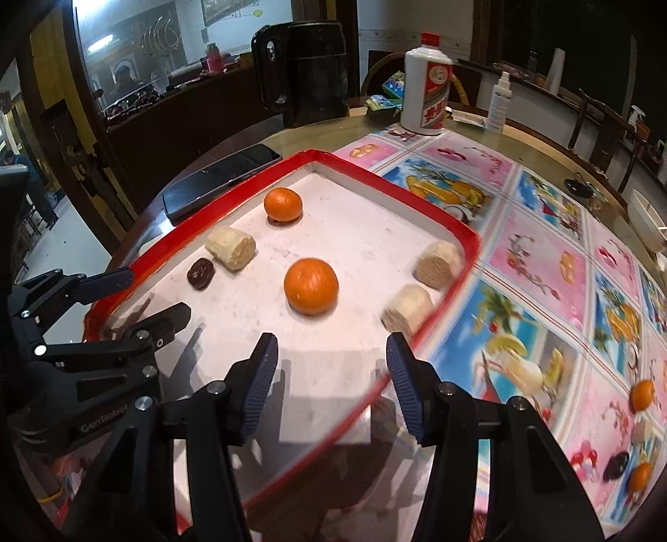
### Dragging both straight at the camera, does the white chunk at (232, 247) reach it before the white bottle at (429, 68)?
yes

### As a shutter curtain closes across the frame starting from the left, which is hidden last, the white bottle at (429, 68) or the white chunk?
the white bottle

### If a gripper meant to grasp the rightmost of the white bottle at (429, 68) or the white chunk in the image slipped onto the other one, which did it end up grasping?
the white chunk

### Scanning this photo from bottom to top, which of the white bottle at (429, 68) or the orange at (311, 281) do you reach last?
the white bottle

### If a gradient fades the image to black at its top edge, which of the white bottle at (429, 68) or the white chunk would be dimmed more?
the white bottle

